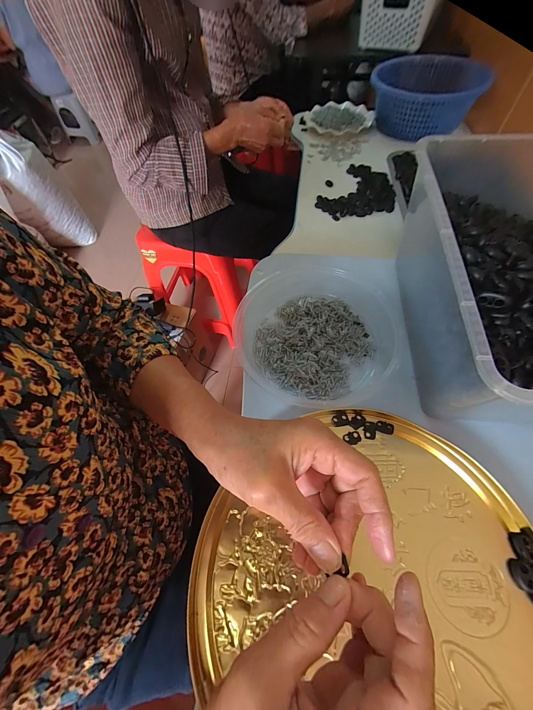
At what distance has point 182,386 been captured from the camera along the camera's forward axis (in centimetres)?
23.9

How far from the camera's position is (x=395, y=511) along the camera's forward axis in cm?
26.3

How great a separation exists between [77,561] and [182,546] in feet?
0.556

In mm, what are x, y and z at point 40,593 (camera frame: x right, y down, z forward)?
(-145, 154, 176)

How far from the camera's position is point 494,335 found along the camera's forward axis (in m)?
0.203

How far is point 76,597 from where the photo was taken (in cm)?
19.8

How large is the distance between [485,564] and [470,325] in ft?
0.703

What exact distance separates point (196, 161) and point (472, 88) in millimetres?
636

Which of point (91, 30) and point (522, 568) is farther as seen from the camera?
point (91, 30)

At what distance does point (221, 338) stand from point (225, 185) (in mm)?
539

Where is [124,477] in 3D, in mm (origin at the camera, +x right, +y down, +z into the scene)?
(-134, 116, 258)

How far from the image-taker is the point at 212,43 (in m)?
1.035

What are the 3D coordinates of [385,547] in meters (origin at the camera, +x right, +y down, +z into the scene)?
(0.068, 0.111, 0.157)

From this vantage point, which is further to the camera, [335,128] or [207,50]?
[207,50]

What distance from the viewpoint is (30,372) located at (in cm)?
16.4

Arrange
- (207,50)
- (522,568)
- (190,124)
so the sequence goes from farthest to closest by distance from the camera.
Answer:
(207,50) → (190,124) → (522,568)

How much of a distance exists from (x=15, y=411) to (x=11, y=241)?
125 mm

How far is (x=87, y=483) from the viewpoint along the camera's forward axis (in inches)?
7.94

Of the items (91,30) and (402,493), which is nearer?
(402,493)

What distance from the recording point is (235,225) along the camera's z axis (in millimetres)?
751

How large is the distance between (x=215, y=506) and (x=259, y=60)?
4.830ft

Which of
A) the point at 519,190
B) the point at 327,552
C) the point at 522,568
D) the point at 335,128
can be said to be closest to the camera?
the point at 327,552

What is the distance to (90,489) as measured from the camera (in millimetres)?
206
